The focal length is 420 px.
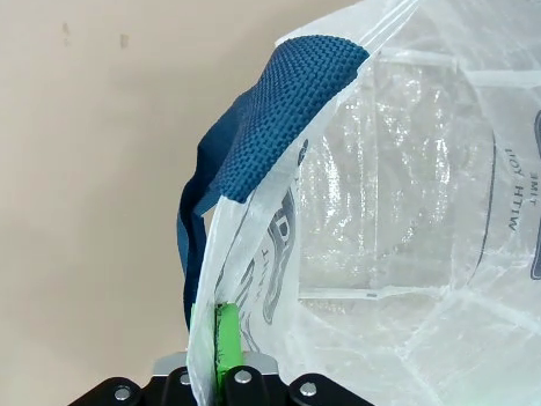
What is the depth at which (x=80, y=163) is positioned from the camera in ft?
1.158

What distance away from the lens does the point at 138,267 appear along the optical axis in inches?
14.81

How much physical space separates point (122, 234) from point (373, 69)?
27.0 centimetres

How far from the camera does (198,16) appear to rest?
33.8cm

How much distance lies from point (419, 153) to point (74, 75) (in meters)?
0.319

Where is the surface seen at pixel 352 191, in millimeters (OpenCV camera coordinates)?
(74, -11, 371)

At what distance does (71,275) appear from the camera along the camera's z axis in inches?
14.65

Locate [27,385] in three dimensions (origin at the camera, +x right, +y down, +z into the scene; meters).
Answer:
(-0.280, 0.210, 0.395)

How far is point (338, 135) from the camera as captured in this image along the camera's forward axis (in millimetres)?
359

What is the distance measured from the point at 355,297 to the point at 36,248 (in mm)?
315

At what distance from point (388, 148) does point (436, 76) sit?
8.0cm

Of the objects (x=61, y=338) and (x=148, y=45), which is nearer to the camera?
(x=148, y=45)

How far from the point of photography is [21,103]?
337mm

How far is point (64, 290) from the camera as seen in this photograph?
37.4 cm

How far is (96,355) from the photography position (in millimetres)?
392

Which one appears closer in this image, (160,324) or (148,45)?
(148,45)

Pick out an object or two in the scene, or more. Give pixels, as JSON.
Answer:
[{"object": "navy handle", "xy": [263, 111]}]
